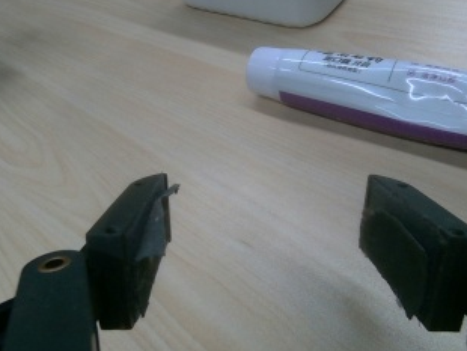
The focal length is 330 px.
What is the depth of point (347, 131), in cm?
17.6
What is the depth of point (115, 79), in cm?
25.6
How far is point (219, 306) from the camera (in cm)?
13.9
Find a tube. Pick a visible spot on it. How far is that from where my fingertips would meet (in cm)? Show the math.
Where the fingertips would meet: pixel (261, 192), depth ≈ 11.2 cm
Tube: pixel (415, 95), depth ≈ 14.8 cm
Ahead = object depth − fingertip depth = 14.8 − 11.2 = 3.6 cm
Right of the fingertips ≈ 7.3 cm
Down from the fingertips ≈ -4.2 cm
Straight-line distance = √(ahead² + right² + down²) = √(3.6² + 7.3² + (-4.2)²) = 9.2 cm
